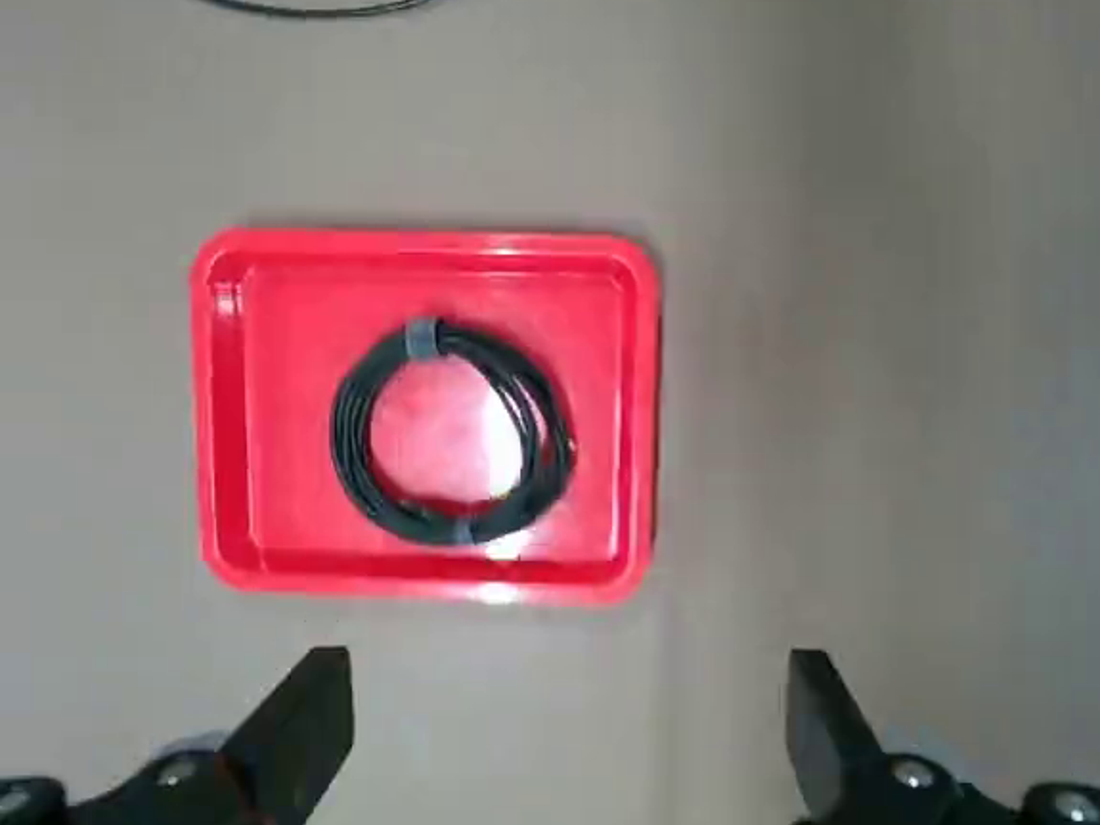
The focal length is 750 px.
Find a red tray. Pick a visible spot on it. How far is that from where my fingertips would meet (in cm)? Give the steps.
Where the fingertips would meet: at (576, 659), depth ≈ 15.6 cm
Red tray: at (291, 303), depth ≈ 55.8 cm
Ahead = object depth − fingertip depth = 55.8 − 15.6 = 40.2 cm
Right of the fingertips ≈ -23.6 cm
Down from the fingertips ≈ -13.7 cm
Straight-line distance = √(ahead² + right² + down²) = √(40.2² + (-23.6)² + (-13.7)²) = 48.6 cm
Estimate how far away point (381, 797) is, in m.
0.599
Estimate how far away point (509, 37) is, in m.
0.532
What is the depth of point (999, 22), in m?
0.522
